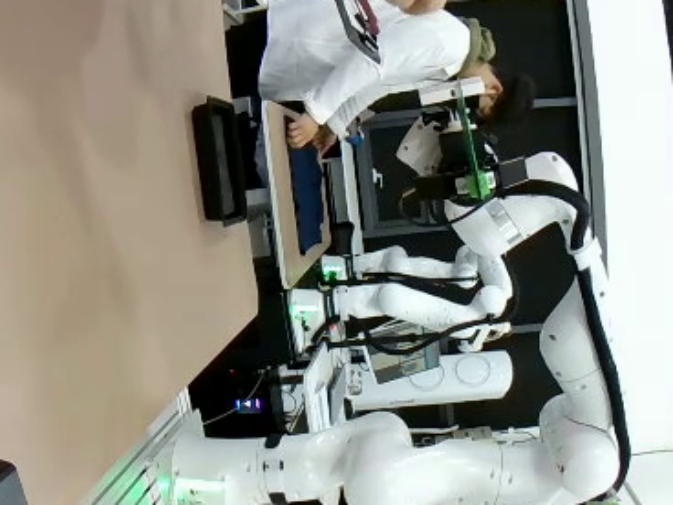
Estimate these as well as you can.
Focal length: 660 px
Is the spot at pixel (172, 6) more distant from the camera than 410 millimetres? Yep.
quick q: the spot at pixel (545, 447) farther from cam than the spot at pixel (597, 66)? Nope.
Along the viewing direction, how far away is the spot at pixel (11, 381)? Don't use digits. Four hundred thirty-three millimetres.
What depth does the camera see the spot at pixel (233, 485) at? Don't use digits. One thousand four millimetres.
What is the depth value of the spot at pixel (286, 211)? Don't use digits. Two thousand one hundred ninety-three millimetres.
